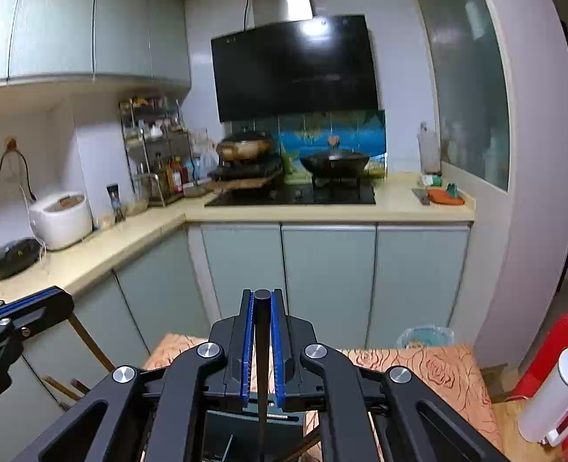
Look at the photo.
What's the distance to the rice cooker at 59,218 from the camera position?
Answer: About 0.77 metres.
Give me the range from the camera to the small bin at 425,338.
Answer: About 0.98 metres.
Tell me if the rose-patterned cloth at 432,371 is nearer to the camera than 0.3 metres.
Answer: No.
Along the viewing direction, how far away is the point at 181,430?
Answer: About 0.05 metres.
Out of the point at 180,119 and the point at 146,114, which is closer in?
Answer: The point at 146,114.
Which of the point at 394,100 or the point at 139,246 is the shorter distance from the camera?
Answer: The point at 139,246.
